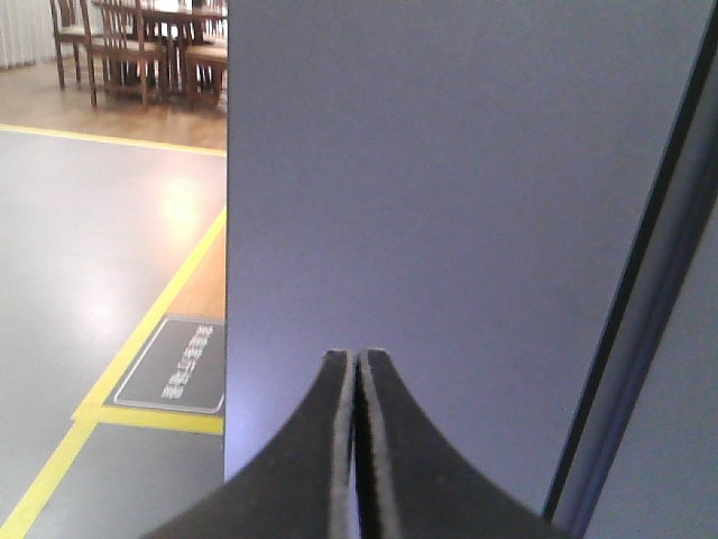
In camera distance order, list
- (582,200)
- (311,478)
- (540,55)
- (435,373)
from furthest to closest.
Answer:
(435,373), (582,200), (540,55), (311,478)

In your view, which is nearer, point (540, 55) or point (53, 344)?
point (540, 55)

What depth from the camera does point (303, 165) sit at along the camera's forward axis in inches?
19.31

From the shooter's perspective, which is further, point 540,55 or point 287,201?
point 287,201

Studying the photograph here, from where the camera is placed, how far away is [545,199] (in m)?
0.50

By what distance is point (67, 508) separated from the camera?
1185mm

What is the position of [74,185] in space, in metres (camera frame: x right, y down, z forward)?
(-1.478, -0.340, 2.859)

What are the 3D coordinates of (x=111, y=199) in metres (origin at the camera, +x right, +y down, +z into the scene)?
(-1.237, -0.260, 2.739)

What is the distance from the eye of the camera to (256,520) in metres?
0.06

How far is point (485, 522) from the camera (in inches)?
2.45

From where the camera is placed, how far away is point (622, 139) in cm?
47.2

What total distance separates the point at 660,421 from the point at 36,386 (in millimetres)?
1522

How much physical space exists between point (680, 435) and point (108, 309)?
5.758 ft

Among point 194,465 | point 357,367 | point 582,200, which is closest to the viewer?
point 357,367

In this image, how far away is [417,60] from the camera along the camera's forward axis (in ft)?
1.48

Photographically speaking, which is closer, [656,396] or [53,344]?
[656,396]

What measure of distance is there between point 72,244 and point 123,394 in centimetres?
102.9

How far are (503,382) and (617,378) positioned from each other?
0.13 meters

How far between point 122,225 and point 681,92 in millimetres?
2421

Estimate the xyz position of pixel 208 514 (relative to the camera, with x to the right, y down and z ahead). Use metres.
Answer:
(-0.017, 0.029, 0.062)

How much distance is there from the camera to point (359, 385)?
0.10 metres

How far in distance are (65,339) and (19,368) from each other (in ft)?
0.52

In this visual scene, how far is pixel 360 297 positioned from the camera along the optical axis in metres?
0.54
